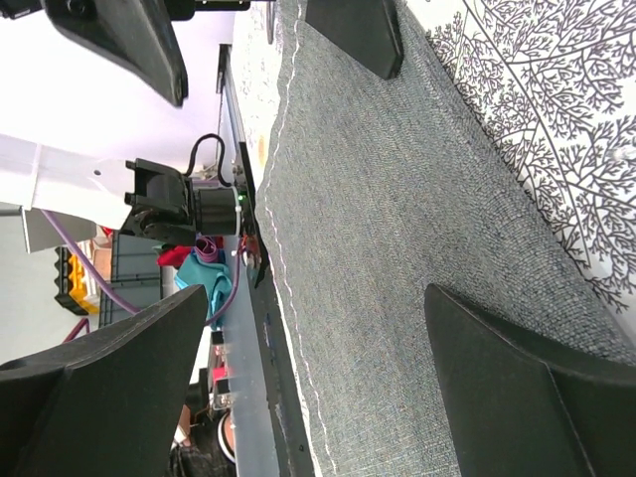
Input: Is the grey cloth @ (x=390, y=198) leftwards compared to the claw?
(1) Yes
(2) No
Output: (2) No
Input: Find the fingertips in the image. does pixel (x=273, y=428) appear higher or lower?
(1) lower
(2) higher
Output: (1) lower
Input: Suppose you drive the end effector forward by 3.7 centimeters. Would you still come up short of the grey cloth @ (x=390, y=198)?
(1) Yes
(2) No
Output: (1) Yes
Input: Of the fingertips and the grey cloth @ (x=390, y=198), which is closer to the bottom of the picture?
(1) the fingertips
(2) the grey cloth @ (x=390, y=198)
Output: (1) the fingertips
